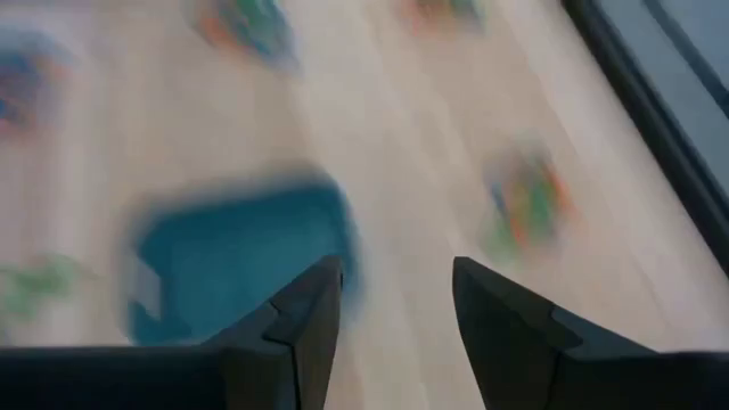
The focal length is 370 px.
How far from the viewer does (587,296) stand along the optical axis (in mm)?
284

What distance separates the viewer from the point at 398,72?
36.5cm

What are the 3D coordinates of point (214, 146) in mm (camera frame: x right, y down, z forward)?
(-139, -56, 339)

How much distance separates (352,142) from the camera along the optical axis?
33.7 cm

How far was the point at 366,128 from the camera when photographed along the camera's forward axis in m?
0.342

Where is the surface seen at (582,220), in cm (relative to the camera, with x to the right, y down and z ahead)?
(18.1, 1.1, 30.6)

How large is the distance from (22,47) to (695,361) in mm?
555

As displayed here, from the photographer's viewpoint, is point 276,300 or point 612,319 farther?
point 612,319

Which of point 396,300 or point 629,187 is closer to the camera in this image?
point 396,300

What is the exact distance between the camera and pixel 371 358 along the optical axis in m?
0.273

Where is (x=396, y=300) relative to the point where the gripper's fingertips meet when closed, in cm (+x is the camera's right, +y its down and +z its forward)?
(1.4, 5.4, 17.8)

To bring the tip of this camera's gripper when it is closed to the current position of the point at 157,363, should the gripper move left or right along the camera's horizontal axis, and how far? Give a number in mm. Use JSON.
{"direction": "left", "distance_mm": 30}

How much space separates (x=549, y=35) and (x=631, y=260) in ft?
0.773

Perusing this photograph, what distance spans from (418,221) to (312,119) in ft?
0.455

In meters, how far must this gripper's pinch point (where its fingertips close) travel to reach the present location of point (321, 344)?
0.038

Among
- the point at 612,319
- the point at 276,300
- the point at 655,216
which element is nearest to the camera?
the point at 276,300

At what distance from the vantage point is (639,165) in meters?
0.322

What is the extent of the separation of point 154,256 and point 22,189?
15.4 centimetres

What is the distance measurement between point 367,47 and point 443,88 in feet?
0.297

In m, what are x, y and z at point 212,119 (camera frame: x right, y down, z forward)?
(-0.146, -0.083, 0.350)

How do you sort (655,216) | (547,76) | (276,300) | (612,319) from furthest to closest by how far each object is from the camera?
(547,76) > (655,216) > (612,319) > (276,300)

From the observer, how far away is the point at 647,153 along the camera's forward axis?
0.326m

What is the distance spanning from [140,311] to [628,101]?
456 mm

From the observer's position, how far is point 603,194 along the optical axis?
31.3cm

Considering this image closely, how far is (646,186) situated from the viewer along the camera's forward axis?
1.033 feet

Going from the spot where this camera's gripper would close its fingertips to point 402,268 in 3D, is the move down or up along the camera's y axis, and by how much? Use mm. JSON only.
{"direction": "down", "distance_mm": 31}

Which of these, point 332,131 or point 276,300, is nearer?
point 276,300
